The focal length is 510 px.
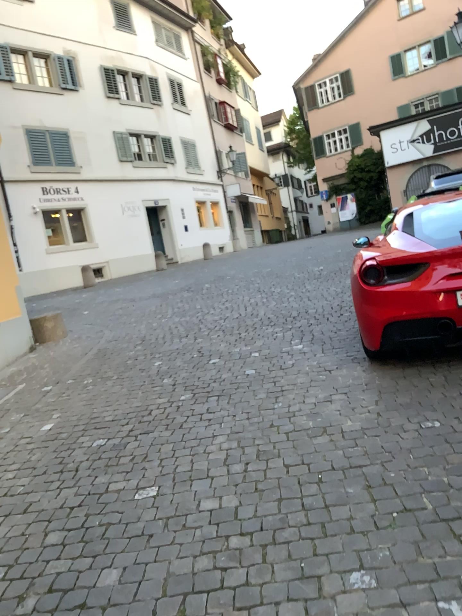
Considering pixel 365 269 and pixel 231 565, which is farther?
pixel 365 269

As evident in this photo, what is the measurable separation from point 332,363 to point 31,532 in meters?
2.67

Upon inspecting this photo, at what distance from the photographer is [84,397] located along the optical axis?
4.84 metres

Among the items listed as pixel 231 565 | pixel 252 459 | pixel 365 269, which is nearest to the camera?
pixel 231 565

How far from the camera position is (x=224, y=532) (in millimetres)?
2324

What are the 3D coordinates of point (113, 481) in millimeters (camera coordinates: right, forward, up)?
(-684, 3014, -1055)

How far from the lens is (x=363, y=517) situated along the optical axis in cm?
224

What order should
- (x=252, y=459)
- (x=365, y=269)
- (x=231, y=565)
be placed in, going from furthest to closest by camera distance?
(x=365, y=269) > (x=252, y=459) > (x=231, y=565)

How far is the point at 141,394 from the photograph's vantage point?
15.1 ft

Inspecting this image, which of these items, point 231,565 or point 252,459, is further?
point 252,459

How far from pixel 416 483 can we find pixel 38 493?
2113 millimetres

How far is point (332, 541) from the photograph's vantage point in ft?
6.97

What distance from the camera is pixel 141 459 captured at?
3.25m

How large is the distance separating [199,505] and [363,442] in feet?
3.22

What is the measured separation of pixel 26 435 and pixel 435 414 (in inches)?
118

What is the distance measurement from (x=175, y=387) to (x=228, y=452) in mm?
1621

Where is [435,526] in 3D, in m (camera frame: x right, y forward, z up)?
(0.84, 2.10, -0.92)

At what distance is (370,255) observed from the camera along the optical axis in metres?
3.97

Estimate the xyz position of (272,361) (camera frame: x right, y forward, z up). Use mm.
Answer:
(393, 4809, -558)

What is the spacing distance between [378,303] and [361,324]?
0.36 meters

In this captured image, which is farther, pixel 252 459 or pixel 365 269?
pixel 365 269

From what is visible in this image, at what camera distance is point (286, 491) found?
8.41 ft

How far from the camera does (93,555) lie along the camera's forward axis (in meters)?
2.33
